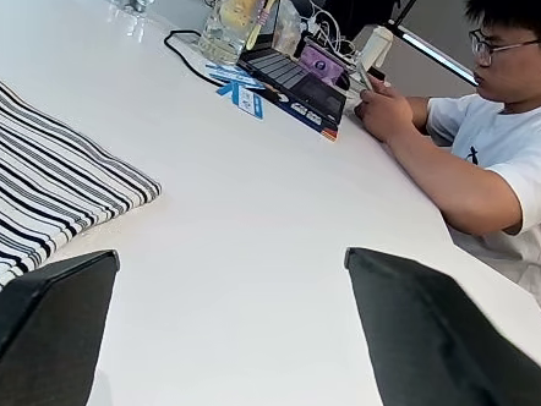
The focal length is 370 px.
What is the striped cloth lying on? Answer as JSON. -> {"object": "striped cloth", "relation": "on", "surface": "white table"}
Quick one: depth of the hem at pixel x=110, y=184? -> 257 mm
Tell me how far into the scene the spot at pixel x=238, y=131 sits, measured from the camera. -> 468 mm
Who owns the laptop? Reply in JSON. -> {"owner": null, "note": "can't tell from the photo"}
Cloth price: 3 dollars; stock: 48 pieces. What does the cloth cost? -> The cloth costs 3 dollars.
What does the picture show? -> A person in glasses and a white shirt sits at a white table holding a phone, with a laptop, a glass container and a striped cloth on the table and dark gripper jaws in front.
